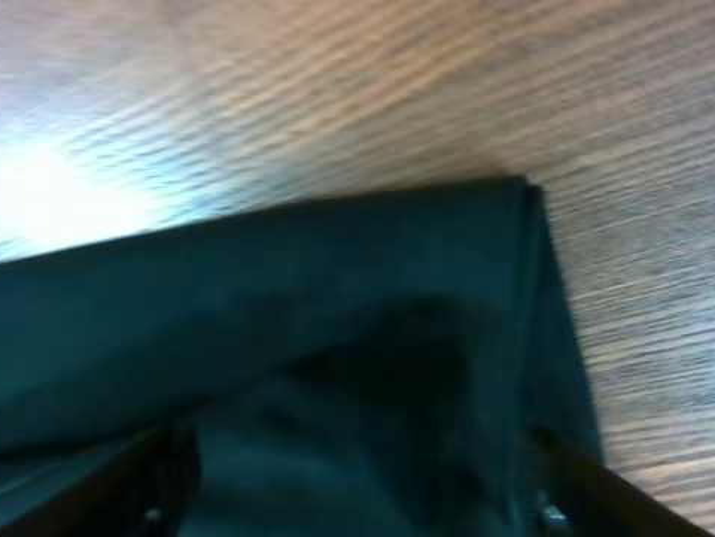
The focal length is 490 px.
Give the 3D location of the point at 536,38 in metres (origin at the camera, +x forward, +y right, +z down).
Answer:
(0.116, 0.043, -0.056)

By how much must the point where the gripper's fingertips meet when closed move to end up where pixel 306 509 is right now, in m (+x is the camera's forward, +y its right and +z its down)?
(0.067, -0.016, 0.046)

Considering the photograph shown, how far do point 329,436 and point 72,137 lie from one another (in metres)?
0.124

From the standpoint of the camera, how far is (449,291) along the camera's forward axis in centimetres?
13.3

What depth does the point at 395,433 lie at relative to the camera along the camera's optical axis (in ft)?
0.483

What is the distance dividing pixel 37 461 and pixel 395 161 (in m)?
0.180

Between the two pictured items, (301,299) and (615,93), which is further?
(301,299)

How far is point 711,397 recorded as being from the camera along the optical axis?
0.128m

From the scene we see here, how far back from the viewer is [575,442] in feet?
0.449

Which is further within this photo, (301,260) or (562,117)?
(301,260)

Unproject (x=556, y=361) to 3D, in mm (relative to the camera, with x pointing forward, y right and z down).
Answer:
(133, 55, 26)

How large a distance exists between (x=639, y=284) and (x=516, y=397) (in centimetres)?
4.4

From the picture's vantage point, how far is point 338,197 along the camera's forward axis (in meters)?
0.136

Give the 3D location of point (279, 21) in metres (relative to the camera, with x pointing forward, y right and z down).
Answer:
(0.128, -0.021, -0.066)

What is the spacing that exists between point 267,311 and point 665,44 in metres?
0.124

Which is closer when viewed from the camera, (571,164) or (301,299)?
(571,164)

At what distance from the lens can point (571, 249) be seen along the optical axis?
0.414ft

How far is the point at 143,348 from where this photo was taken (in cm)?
16.4

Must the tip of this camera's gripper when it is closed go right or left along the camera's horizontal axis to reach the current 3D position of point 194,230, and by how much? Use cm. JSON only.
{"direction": "left", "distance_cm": 5.0}

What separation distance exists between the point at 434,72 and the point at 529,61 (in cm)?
2.3

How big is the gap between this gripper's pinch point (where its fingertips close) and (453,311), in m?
0.053

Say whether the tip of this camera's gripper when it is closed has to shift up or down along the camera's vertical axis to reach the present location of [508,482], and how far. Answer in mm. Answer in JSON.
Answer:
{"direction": "down", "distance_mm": 28}

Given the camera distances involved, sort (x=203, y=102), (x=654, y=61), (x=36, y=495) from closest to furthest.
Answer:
(x=654, y=61)
(x=203, y=102)
(x=36, y=495)

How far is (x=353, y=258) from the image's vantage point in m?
0.138

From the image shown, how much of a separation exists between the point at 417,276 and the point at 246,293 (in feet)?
0.176

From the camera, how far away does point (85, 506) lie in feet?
0.194

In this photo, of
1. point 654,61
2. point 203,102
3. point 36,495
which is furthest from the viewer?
point 36,495
